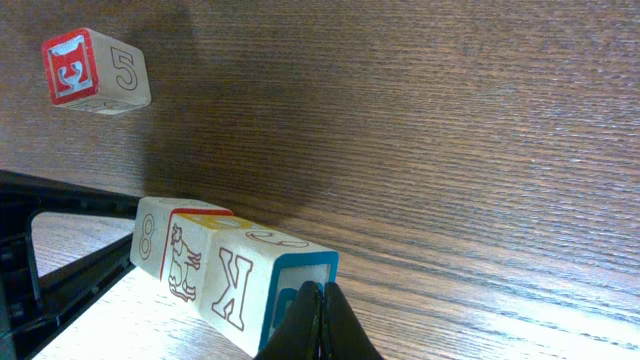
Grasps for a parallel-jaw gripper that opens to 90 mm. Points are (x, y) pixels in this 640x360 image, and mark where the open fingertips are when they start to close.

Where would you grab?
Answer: [[110, 33], [118, 125]]

